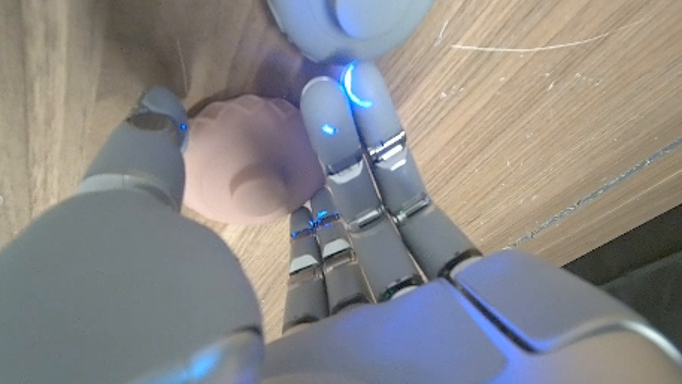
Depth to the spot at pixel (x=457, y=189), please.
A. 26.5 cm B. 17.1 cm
A
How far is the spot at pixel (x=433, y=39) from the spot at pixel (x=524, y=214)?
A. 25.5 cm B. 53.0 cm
A
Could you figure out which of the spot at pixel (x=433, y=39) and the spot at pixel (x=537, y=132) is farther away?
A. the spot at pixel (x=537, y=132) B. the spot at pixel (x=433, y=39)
A
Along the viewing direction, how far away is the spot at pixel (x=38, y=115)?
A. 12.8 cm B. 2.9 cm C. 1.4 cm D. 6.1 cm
A
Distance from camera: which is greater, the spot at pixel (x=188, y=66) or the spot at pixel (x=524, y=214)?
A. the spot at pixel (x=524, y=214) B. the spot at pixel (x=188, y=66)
A
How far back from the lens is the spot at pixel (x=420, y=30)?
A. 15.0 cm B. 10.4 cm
A
